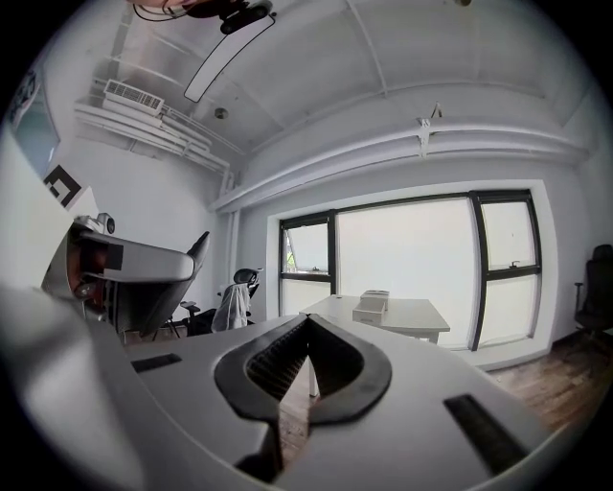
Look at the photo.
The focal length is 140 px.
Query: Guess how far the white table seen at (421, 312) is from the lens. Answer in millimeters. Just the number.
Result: 741
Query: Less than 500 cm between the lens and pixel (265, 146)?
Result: yes
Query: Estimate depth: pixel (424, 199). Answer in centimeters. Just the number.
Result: 127.7
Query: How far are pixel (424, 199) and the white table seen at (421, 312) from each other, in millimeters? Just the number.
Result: 1183
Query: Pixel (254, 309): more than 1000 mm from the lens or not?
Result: yes
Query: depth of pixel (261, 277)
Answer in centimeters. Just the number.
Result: 204.0
